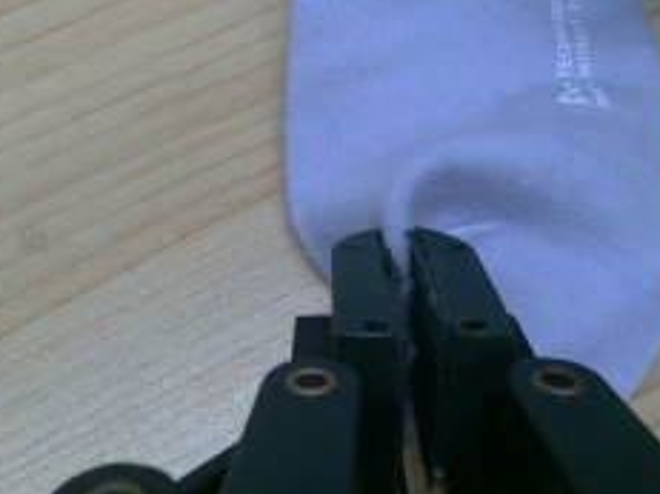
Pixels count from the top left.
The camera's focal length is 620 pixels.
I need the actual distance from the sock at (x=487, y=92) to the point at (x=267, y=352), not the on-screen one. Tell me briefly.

Roughly 2.5 in.

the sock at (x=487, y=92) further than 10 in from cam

no

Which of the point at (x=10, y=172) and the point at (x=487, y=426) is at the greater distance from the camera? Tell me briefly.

Farther: the point at (x=10, y=172)

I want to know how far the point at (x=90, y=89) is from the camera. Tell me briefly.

Roughly 5.4 in.

